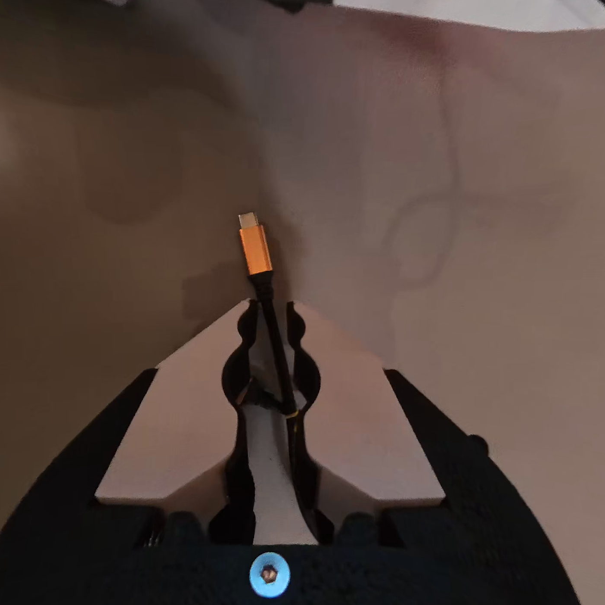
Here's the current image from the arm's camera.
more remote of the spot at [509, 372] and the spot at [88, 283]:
The spot at [509, 372]
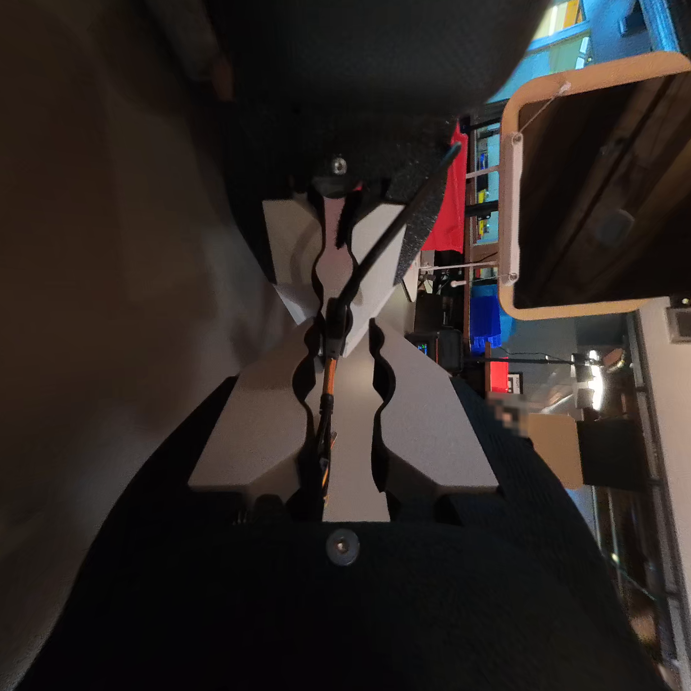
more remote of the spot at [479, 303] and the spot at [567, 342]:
The spot at [567, 342]
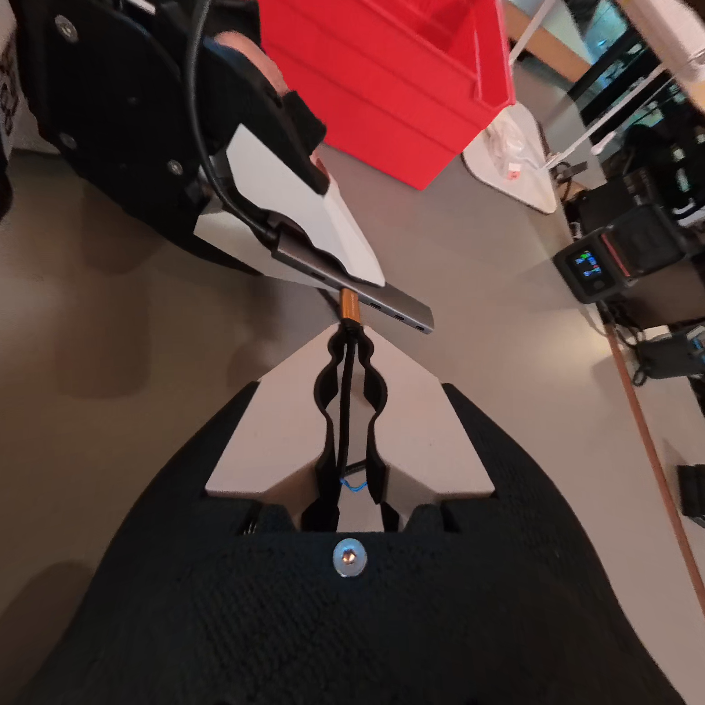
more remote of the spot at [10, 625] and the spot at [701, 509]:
The spot at [701, 509]
